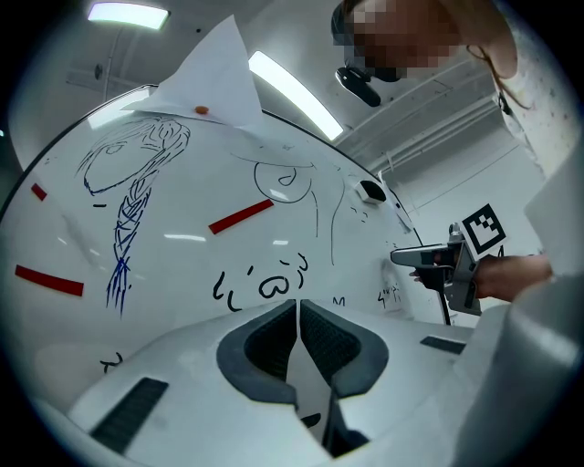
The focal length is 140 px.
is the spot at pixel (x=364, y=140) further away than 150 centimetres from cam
Yes

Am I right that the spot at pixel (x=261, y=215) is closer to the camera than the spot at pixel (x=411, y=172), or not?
Yes

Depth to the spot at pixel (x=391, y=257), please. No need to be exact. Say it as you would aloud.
Twenty-two centimetres

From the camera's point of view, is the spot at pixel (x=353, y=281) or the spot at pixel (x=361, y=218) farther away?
The spot at pixel (x=361, y=218)

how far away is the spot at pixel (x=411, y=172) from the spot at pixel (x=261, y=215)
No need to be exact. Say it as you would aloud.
Two hundred eighty-four centimetres

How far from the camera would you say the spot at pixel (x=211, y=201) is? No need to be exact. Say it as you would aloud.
Thirteen centimetres

